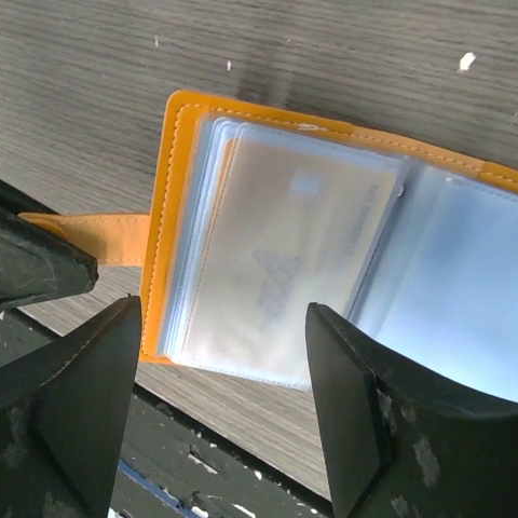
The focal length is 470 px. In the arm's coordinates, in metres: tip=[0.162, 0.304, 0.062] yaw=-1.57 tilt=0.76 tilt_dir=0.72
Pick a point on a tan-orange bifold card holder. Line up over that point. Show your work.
Tan-orange bifold card holder: pixel (500, 272)
Spot straight below the gripper: (241, 298)
Offset right in the picture ≈ 0.074 m
Offset up in the picture ≈ 0.016 m
Picture right, in the arm's axes = (cos(yaw), sin(yaw)) = (cos(-1.57), sin(-1.57)) = (0.001, -1.000)
Picture up, in the arm's axes = (-sin(yaw), cos(yaw)) = (1.000, 0.001)
Move = offset right × picture right + offset up × picture up = 0.074 × (0.001, -1.000) + 0.016 × (1.000, 0.001) = (0.016, -0.074) m
New position = tip + move = (0.162, 0.304) + (0.016, -0.074) = (0.178, 0.230) m
Distance to move = √(0.016² + (-0.074)²) = 0.076 m
Lined up already (within 0.02 m)? 0.076 ≥ 0.02, so no
